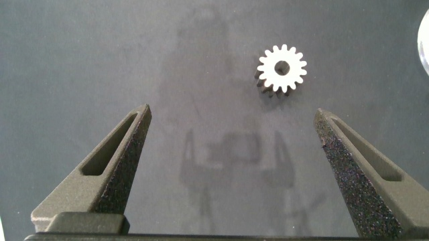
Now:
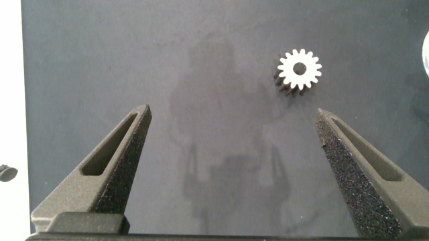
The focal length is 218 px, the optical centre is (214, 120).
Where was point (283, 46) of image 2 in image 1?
[263, 40]
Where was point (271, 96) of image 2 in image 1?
[254, 99]
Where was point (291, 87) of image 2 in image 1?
[274, 90]
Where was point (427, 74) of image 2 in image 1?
[422, 62]
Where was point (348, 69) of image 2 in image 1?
[337, 61]
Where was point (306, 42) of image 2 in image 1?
[289, 33]
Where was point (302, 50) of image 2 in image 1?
[284, 46]
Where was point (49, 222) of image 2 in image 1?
on the gripper
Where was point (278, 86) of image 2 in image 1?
[260, 86]
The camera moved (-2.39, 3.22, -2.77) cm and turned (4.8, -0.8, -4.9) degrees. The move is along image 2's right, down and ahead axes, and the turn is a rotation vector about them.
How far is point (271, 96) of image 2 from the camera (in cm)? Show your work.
In image 1: (254, 99)
Lens distortion: small
Corrected for the turn = (254, 99) rotated by (-4.8, 0.8, 4.9) degrees = (258, 121)
Shift in y = 121 − 96 = 25 px
Pixels from centre = 121 − 120 = 1 px
Depth = (focal length × move down − pixels from centre × move ahead) ÷ shift = (218 × 3.22 − 1 × (-2.77)) ÷ 25 = (701.96 − (-2.77)) ÷ 25 = 704.73 ÷ 25 = 28.2 cm
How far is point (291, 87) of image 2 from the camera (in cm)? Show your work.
In image 1: (274, 90)
Lens distortion: small
Corrected for the turn = (274, 90) rotated by (-4.8, 0.8, 4.9) degrees = (278, 114)
Shift in y = 114 − 87 = 27 px
Pixels from centre = 114 − 120 = -6 px
Depth = (focal length × move down − pixels from centre × move ahead) ÷ shift = (218 × 3.22 − (-6) × (-2.77)) ÷ 27 = (701.96 − 16.62) ÷ 27 = 685.34 ÷ 27 = 25.4 cm
